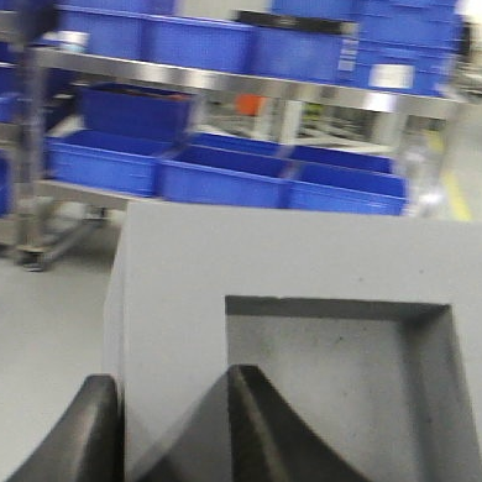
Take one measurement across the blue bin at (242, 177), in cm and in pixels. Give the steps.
Physical size ≈ 46.6 cm
Endpoints: (161, 172), (286, 180)
Size in pixels = √((286 - 161)² + (180 - 172)²) = 125 px
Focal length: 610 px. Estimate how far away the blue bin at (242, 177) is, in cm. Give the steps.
Distance = focal length · physical size / size in pixels = 610 · 46.6 / 125 = 227.4 cm
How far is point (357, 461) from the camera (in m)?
0.131
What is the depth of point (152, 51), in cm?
222.4
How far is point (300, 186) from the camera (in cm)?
218.3
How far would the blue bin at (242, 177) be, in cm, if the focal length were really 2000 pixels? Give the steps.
Distance = focal length · physical size / size in pixels = 2000 · 46.6 / 125 = 745.6 cm
